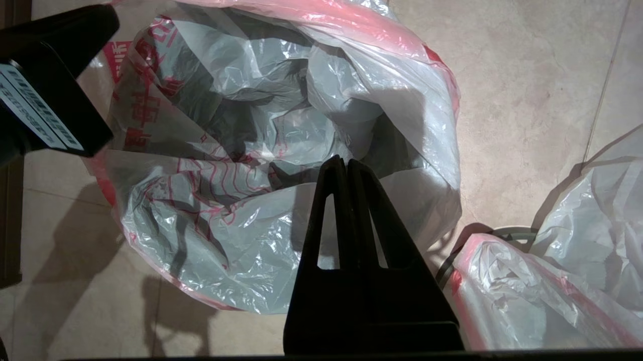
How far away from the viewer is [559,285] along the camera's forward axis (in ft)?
1.051

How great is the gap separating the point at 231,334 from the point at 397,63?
55.7 cm

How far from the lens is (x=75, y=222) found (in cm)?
60.4

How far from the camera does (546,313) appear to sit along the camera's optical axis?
0.408 metres

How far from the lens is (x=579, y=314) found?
31.3cm

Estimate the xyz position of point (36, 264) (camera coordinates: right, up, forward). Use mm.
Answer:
(-569, -164, 632)

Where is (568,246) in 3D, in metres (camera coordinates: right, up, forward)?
(0.315, -0.083, 0.411)

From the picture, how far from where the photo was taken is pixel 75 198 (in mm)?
596

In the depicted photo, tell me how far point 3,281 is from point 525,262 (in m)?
0.894

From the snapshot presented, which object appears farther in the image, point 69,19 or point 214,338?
point 214,338

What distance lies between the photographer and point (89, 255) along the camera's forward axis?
607 millimetres

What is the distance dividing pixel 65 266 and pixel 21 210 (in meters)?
0.137

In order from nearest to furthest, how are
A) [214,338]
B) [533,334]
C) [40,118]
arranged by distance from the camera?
[40,118], [533,334], [214,338]

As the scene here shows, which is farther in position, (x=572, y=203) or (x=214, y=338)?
(x=214, y=338)

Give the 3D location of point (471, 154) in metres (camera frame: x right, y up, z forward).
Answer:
(0.214, 0.041, 0.465)

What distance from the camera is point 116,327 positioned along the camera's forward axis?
0.613 m

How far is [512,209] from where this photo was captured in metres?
0.466

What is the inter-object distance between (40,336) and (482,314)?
0.823m

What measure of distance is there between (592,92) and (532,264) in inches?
9.91

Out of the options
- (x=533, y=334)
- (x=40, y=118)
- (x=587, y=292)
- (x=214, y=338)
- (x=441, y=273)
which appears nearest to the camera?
(x=40, y=118)

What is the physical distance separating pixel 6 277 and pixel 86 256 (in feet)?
0.541

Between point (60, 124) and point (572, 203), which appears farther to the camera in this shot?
point (572, 203)

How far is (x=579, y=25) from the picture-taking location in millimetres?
417
